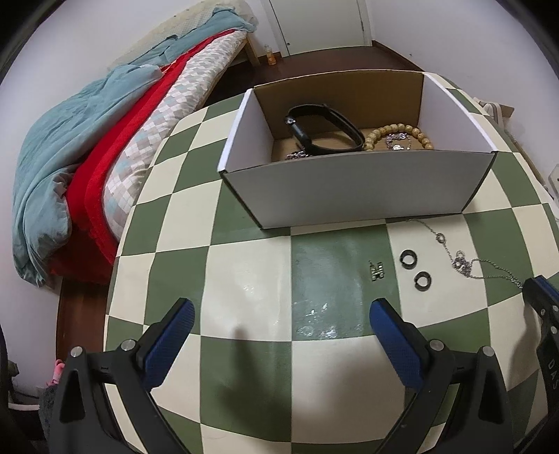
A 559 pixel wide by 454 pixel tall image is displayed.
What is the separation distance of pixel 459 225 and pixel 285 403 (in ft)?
0.610

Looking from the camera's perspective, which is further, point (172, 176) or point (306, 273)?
point (172, 176)

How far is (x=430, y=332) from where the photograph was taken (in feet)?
0.347

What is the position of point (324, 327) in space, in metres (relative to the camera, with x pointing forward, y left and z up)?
(0.130, -0.028, -0.059)

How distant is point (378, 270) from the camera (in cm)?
13.6

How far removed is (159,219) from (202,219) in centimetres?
7.0

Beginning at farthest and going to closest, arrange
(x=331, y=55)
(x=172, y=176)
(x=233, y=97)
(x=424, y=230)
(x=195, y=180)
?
(x=331, y=55) > (x=233, y=97) > (x=172, y=176) > (x=195, y=180) > (x=424, y=230)

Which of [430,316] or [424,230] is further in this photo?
[424,230]

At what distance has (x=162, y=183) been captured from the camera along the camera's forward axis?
0.847 feet

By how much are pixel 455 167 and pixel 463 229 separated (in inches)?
2.54

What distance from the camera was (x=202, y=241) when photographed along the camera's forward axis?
0.621ft

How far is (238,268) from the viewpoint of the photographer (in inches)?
6.56

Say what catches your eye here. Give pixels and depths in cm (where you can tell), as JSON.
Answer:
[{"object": "black band", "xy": [324, 131]}, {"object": "white cardboard box", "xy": [356, 188], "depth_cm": 12.2}, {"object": "wooden bead bracelet", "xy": [398, 134]}]

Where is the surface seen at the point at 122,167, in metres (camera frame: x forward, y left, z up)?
(0.307, 0.300, 0.132)

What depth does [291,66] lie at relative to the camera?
1363 millimetres

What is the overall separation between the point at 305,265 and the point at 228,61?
108.3 cm

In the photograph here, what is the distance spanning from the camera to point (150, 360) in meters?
0.059

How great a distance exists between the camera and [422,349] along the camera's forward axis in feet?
0.198
